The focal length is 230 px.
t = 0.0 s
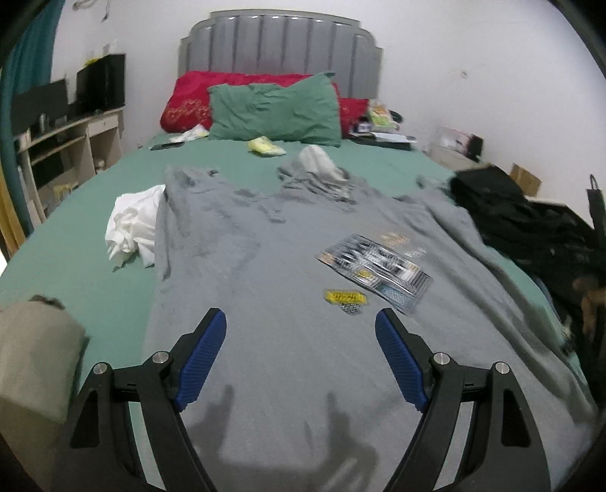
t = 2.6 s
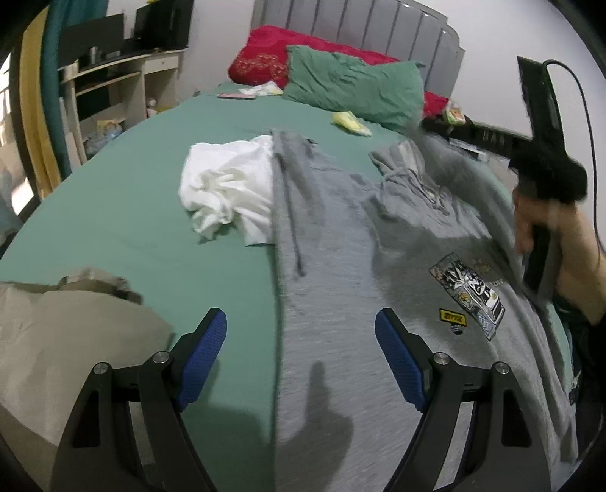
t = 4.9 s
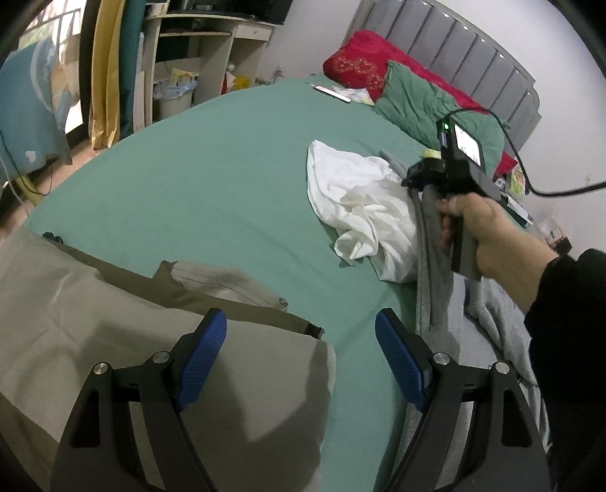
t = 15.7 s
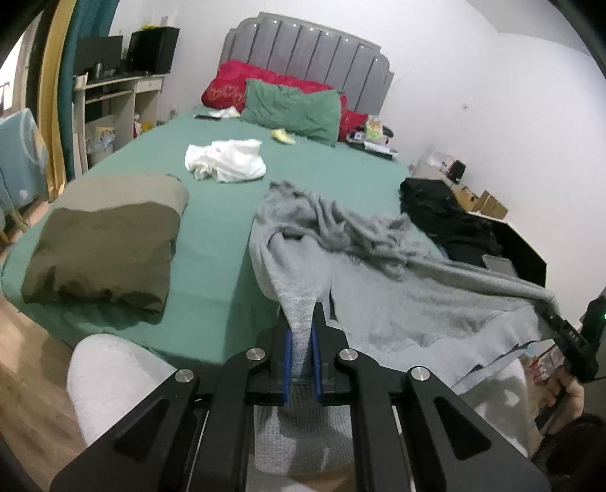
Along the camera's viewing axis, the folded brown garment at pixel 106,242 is 0.236 m out.
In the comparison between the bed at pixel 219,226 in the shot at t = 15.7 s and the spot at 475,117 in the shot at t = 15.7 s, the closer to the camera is the bed at pixel 219,226 in the shot at t = 15.7 s.
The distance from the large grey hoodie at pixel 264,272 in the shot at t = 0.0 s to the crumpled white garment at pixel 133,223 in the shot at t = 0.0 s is 0.205 m.
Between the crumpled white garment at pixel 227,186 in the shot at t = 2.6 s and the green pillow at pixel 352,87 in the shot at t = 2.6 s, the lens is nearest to the crumpled white garment.
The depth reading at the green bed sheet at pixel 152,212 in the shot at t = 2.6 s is 0.276 m.
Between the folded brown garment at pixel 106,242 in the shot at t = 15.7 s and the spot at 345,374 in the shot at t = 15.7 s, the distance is 0.326 m.
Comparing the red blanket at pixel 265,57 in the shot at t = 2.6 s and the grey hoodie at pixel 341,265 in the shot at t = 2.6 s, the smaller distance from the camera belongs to the grey hoodie.
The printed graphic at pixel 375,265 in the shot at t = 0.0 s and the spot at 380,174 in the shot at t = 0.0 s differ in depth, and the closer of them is the printed graphic at pixel 375,265 in the shot at t = 0.0 s.
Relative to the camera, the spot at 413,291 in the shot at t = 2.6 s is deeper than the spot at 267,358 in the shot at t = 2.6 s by 0.070 m.
